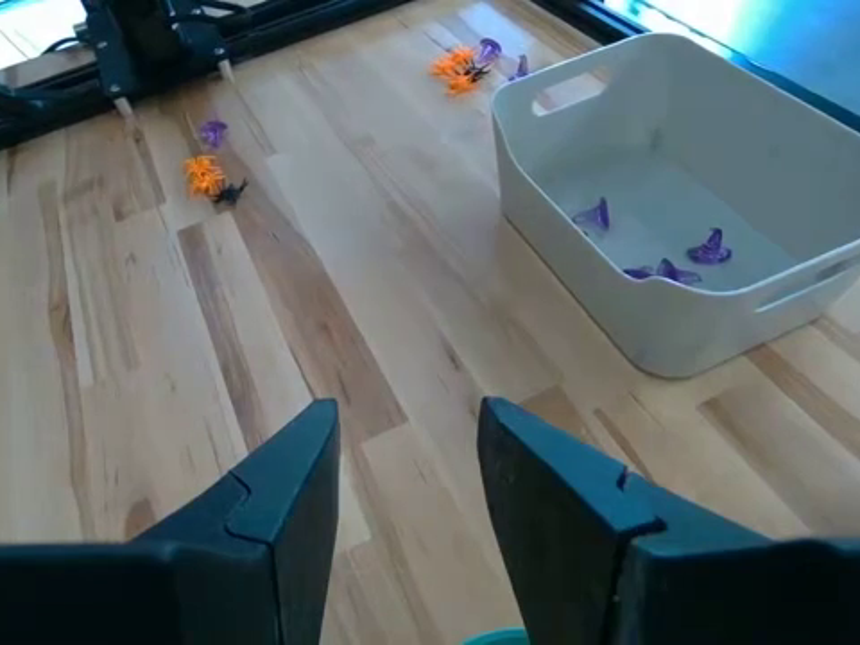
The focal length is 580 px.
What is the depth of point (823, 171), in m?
0.307
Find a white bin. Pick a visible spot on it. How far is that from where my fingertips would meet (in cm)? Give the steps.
Where the fingertips would meet: pixel (418, 421), depth ≈ 10.9 cm
White bin: pixel (703, 151), depth ≈ 37.6 cm
Forward = object depth − fingertip depth = 37.6 − 10.9 = 26.7 cm
Right of the fingertips ≈ 21.2 cm
Down from the fingertips ≈ -13.0 cm
Total distance = √(forward² + right² + down²) = √(26.7² + 21.2² + (-13.0)²) = 36.5 cm
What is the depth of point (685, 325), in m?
0.270
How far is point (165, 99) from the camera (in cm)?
57.4
